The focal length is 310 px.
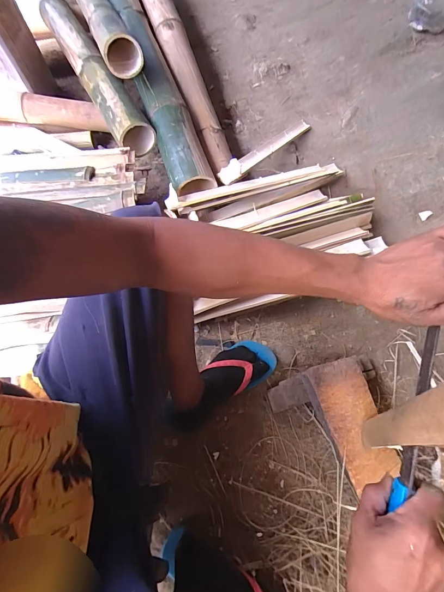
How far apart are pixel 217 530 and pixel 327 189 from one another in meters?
0.899

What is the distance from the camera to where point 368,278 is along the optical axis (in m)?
0.321

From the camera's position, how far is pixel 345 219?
2.564 feet

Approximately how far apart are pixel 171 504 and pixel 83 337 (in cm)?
43.2

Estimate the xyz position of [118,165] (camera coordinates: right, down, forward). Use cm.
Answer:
(-25.7, -32.3, 78.3)

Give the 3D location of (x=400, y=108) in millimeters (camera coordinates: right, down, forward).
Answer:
(613, -642, 1055)

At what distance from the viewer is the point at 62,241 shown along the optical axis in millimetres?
233

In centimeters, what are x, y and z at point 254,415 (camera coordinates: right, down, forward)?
(7.4, 26.8, 69.7)

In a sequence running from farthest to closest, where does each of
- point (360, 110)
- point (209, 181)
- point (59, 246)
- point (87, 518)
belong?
point (360, 110) > point (209, 181) > point (87, 518) > point (59, 246)

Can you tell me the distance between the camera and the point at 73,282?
25.5 cm

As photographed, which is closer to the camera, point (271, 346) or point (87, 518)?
point (87, 518)

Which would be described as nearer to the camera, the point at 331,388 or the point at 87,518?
the point at 87,518

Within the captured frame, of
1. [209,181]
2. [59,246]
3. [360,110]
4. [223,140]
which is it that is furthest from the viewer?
[360,110]

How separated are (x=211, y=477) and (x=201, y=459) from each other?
0.129ft

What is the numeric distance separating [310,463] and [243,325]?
13.10 inches

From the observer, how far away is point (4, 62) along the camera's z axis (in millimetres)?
936

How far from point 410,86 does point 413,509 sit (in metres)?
1.379

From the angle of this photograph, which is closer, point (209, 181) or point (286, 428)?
point (286, 428)

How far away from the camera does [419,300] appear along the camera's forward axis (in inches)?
11.50

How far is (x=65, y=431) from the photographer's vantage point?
32.5 cm

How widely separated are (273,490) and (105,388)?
17.53 inches

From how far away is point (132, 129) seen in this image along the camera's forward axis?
31.52 inches

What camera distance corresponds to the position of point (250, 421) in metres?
0.692
